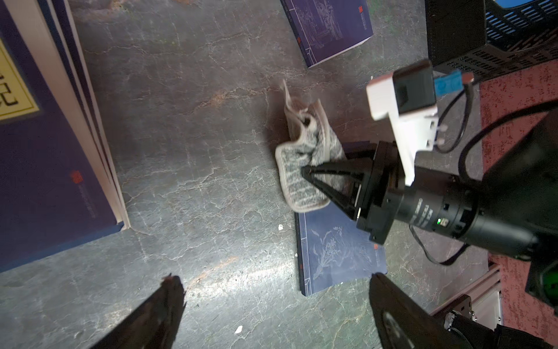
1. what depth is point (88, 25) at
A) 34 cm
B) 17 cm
B)
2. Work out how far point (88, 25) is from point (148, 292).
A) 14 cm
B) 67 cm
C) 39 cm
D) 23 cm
D)
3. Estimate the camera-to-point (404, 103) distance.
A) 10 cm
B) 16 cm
B)
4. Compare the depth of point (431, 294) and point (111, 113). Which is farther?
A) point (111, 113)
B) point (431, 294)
B)
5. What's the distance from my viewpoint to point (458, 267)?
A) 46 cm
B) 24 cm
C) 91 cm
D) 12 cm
A)
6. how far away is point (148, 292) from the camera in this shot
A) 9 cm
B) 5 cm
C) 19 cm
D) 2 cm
C)
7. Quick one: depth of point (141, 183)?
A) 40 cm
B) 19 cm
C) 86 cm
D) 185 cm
B)
